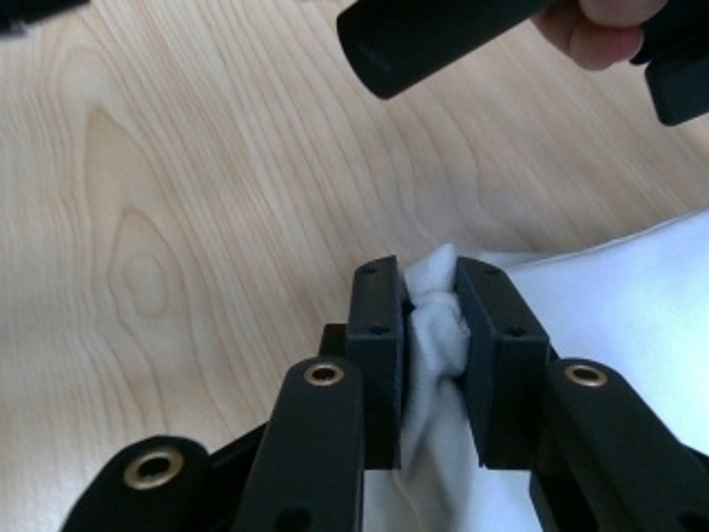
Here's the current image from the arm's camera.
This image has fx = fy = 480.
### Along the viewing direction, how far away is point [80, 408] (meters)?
0.138m

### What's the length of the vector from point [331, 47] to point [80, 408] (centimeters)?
17.9cm

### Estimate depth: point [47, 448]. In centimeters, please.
13.3cm

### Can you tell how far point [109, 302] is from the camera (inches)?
6.1in

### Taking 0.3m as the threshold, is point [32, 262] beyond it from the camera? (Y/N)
N

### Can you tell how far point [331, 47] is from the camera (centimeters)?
22.4cm

